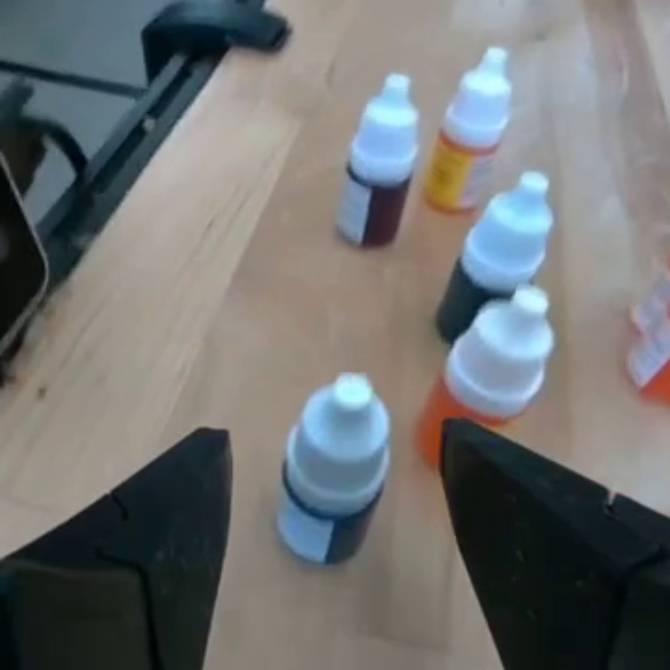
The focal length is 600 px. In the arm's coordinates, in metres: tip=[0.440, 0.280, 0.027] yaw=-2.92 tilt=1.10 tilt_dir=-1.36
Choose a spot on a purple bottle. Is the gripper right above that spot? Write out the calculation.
Purple bottle: pixel (332, 471)
Spot straight below the gripper: (338, 440)
Error right in the picture ≈ -0.002 m
Error up in the picture ≈ -0.011 m
Picture right, in the arm's axes = (cos(yaw), sin(yaw)) = (cos(-2.92), sin(-2.92)) = (-0.976, -0.220)
Picture up, in the arm's axes = (-sin(yaw), cos(yaw)) = (0.220, -0.976)
Move = error right · picture right + error up · picture up = -0.002 · (-0.976, -0.220) + (-0.011) · (0.220, -0.976) = (0.000, 0.011) m
Goal = tip + move = (0.440, 0.280) + (0.000, 0.011) = (0.440, 0.291) m
Distance to move = √(0.000² + 0.011²) = 0.011 m
Lined up (within 0.02 m)? 0.011 < 0.02, so yes
